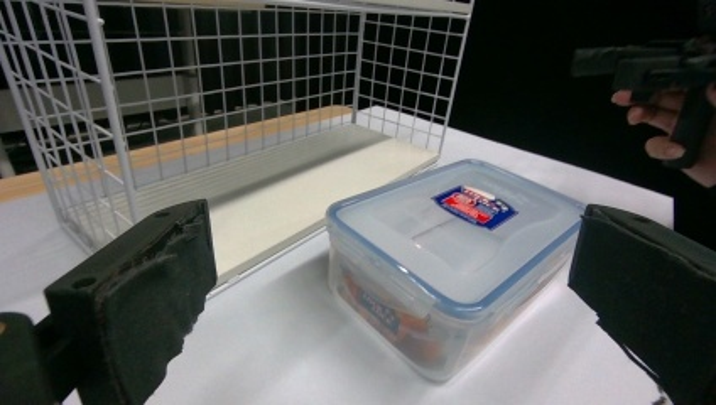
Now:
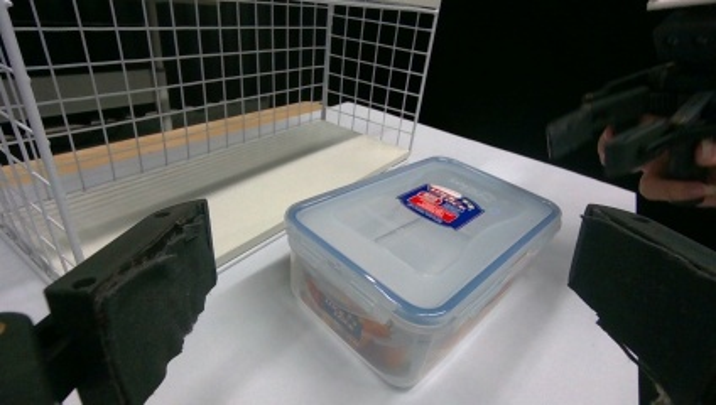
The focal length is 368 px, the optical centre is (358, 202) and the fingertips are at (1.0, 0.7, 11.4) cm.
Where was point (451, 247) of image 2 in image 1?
[487, 246]
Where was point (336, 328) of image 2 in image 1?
[374, 322]
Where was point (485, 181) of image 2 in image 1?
[518, 183]
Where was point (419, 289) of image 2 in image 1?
[457, 285]
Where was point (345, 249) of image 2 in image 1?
[385, 246]
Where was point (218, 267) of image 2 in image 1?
[260, 262]
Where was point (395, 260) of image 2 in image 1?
[433, 258]
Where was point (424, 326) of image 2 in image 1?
[462, 320]
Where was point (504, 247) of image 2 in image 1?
[538, 247]
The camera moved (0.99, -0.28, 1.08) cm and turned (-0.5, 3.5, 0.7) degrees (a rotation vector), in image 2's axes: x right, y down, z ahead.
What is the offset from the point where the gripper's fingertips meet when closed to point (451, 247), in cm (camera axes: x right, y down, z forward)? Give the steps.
Match in image 1: (487, 246)
Lens distortion: small, but the point shifts too little to triangulate reliably
Depth by eye ≈ 22.8 cm
Right of the camera = (x - centre x) × depth / focal length = (451 - 358) × 22.8 / 368 = 5.8 cm
Down from the camera = (y - centre y) × depth / focal length = (247 - 202) × 22.8 / 368 = 2.8 cm
Offset = (right, down, depth) - fingertips = (5.8, 2.8, 22.8) - (1.0, 0.7, 11.4) = (4.8, 2.1, 11.4) cm
Between the fingers? no
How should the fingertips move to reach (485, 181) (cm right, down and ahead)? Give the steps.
Match in image 1: (518, 183)
Lens distortion: small
With the camera's turn undone = (518, 183) rotated by (0.5, -3.5, -0.7) degrees = (492, 179)
Disparity in x = 492 - 485 = 7 px, too small to triangulate
Depth by eye ≈ 31.2 cm
Right of the camera = (x - centre x) × depth / focal length = (485 - 358) × 31.2 / 368 = 10.8 cm
Down from the camera = (y - centre y) × depth / focal length = (181 - 202) × 31.2 / 368 = -1.8 cm
Offset = (right, down, depth) - fingertips = (10.8, -1.8, 31.2) - (1.0, 0.7, 11.4) = (9.8, -2.5, 19.8) cm
Between the fingers? no
